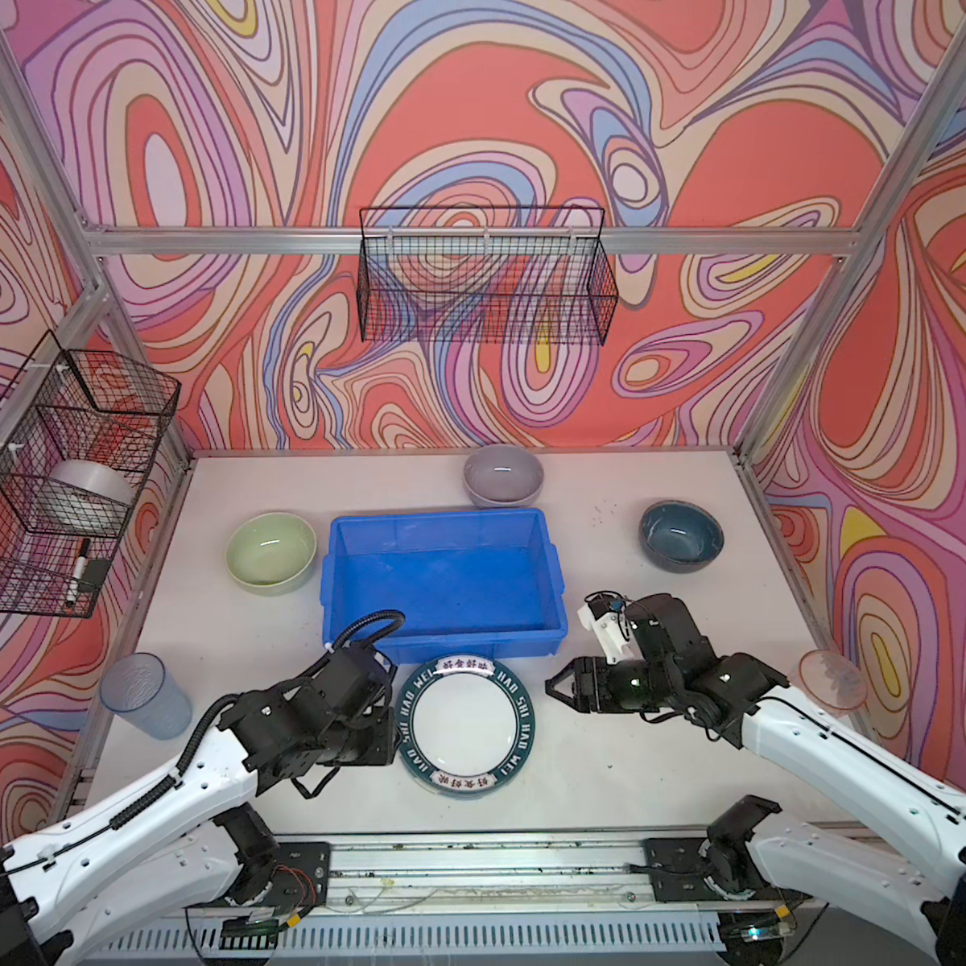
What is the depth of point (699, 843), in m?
0.766
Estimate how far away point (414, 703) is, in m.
0.860
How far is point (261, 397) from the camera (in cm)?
117.9
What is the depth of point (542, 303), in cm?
104.7
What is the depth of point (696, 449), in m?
1.291
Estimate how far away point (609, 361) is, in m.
1.138
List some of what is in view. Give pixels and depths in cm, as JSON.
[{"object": "green bowl", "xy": [267, 553], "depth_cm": 105.3}, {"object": "grey purple bowl", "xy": [503, 474], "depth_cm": 115.7}, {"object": "dark blue bowl", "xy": [679, 537], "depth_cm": 109.0}, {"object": "clear blue plastic cup", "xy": [161, 703], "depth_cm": 75.6}]
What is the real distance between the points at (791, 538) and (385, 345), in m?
0.862
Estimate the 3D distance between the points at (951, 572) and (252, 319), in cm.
112.3
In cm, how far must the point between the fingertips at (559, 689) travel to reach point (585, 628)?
10.0
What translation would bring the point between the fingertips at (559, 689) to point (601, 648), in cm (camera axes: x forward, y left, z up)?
-7.0, -3.8, 7.3
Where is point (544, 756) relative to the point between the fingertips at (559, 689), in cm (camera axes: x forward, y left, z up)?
3.9, 1.4, -10.8
